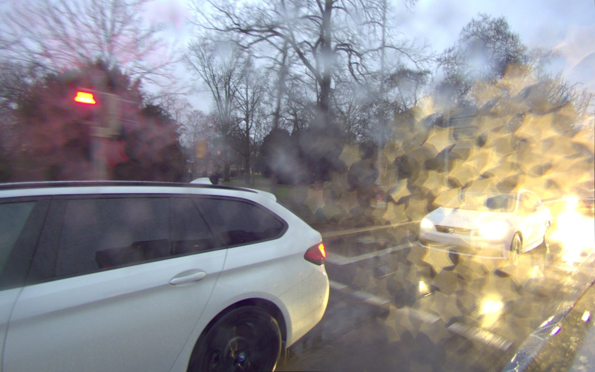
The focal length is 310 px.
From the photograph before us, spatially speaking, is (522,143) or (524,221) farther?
(522,143)

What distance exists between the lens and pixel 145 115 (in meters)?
22.6

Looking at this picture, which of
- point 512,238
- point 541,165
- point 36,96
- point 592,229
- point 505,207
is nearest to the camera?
point 512,238

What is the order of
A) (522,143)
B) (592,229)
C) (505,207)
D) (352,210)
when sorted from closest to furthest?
(505,207) < (352,210) < (592,229) < (522,143)

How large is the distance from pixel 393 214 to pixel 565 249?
505cm

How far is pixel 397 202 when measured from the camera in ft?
45.7

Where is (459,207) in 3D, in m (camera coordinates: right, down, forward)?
(3.62, 0.53, 6.70)

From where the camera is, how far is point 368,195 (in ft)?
42.4

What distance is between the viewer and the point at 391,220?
11.0 meters

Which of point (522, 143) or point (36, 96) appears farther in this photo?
point (522, 143)

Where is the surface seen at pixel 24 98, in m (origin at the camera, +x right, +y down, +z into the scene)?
(-13.43, -4.04, 15.38)

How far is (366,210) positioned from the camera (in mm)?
10658

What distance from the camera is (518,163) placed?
30791 mm

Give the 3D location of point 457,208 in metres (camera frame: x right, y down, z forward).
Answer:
(3.56, 0.54, 6.66)

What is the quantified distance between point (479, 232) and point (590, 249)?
3502mm

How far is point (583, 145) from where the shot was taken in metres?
42.7

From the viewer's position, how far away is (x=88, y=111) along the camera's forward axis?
18.5 feet

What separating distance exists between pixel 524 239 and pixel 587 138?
41741mm

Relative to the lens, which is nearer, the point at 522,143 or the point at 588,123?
the point at 522,143

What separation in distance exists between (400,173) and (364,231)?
32.8 feet

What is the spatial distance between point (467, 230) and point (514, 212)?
1037mm

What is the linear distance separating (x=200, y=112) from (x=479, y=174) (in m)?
19.1

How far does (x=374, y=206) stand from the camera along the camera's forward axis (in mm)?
12253
